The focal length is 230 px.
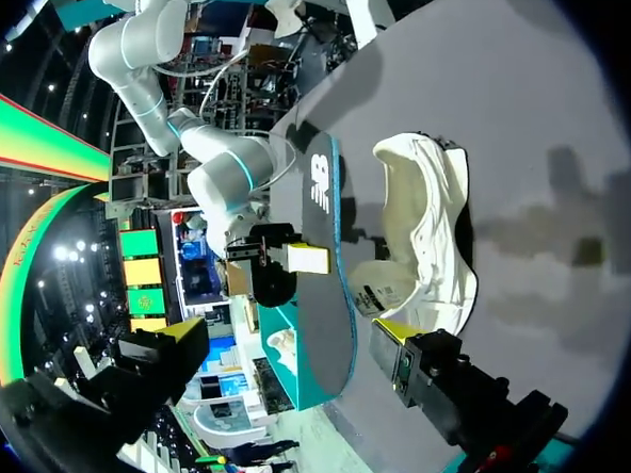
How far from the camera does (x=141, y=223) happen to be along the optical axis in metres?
5.050

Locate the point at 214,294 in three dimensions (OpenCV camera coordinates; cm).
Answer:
(-293.1, 170.3, 599.6)

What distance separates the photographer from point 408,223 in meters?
0.290

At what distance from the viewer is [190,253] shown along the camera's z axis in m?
5.394

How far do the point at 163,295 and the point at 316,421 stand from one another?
559.5cm

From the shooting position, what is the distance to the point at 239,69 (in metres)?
2.054

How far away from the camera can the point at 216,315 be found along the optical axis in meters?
6.063

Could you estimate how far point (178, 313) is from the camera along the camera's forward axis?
5.745 meters

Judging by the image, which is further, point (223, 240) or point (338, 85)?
point (338, 85)

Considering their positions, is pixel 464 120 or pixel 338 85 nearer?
pixel 464 120

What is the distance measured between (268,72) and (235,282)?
2.871 meters

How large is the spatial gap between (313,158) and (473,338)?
31.4 centimetres

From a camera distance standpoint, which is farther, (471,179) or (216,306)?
(216,306)

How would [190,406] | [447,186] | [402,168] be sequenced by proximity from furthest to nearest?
[190,406] → [402,168] → [447,186]

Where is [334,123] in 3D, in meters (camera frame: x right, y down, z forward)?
(0.049, -0.279, 0.506)

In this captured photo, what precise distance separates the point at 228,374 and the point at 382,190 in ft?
21.319

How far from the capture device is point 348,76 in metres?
0.424

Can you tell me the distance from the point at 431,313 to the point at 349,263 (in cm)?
27.3

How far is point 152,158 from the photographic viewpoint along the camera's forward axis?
5.617ft

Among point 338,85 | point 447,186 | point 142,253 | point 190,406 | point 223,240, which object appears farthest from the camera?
point 142,253

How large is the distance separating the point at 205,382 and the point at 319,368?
6.550 metres

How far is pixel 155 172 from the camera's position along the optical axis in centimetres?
189.9

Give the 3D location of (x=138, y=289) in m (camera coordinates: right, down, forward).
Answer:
(-5.295, 1.578, 5.105)
